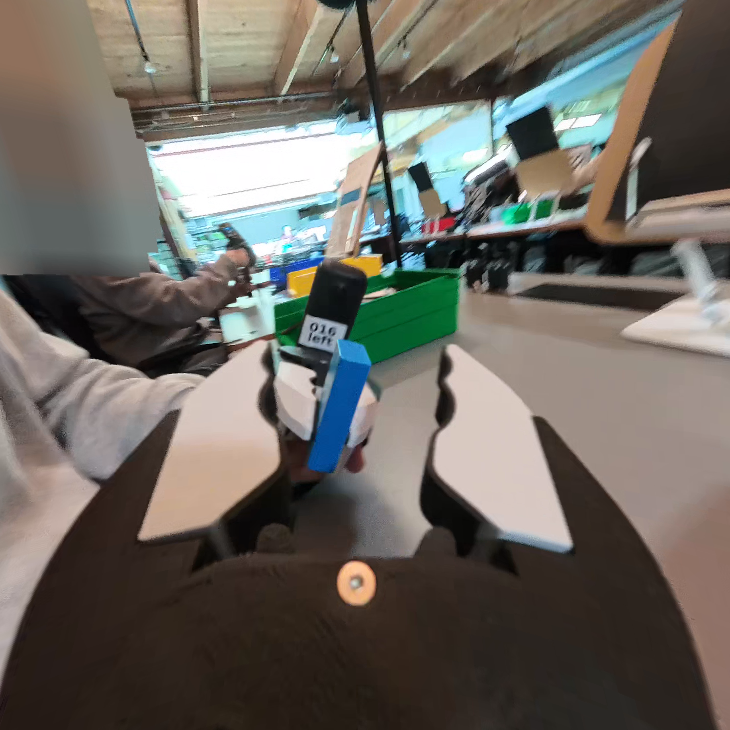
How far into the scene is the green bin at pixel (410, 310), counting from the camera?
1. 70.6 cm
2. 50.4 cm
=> 2
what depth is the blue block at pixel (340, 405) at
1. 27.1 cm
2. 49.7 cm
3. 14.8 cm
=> 3
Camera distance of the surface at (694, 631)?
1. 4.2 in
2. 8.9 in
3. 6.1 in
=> 3
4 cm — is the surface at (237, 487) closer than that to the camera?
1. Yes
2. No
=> 2
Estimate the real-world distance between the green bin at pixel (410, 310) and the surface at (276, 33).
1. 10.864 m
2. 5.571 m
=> 2
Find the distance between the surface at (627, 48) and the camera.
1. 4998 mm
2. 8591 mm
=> 1
